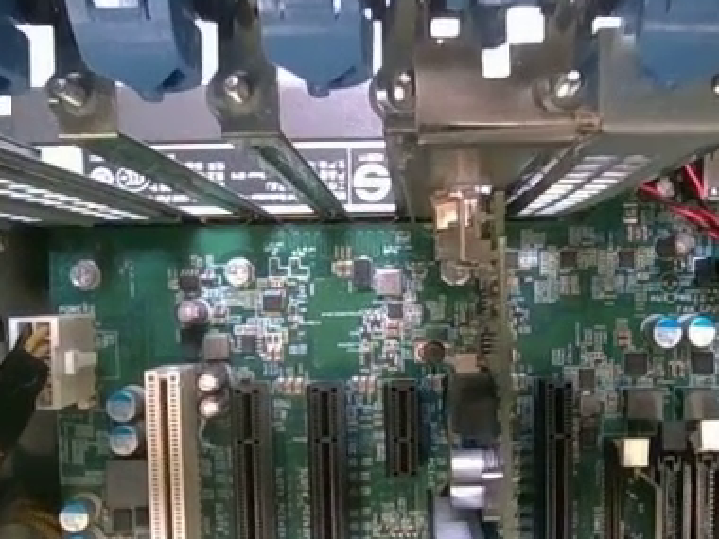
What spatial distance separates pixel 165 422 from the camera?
0.633ft

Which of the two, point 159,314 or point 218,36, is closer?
point 218,36

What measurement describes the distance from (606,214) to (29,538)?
17.8 cm

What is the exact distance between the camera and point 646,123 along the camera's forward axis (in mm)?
93

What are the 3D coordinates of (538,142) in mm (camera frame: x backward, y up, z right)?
(-98, 17, 23)

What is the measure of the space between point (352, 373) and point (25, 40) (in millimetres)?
128

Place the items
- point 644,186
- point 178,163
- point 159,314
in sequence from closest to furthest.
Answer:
point 178,163 < point 644,186 < point 159,314

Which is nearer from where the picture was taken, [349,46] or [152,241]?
[349,46]

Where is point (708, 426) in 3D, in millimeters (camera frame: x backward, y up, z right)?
(-177, -39, 87)

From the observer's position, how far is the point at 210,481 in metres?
0.20

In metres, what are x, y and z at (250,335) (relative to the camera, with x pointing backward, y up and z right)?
(-0.203, -0.018, -0.029)

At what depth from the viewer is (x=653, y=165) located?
0.12m

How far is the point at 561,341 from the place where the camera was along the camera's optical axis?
19.8cm

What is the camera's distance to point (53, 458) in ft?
0.67

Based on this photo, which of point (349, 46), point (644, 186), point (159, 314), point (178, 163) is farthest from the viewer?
point (159, 314)

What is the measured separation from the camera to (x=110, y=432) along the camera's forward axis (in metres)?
0.20

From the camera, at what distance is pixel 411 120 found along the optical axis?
0.10m

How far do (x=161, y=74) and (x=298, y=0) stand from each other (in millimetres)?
18

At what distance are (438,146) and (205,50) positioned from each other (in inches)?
1.21

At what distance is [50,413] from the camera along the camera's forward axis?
0.668ft

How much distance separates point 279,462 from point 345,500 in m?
0.02

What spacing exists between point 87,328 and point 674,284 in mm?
157

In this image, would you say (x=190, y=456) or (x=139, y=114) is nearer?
(x=139, y=114)
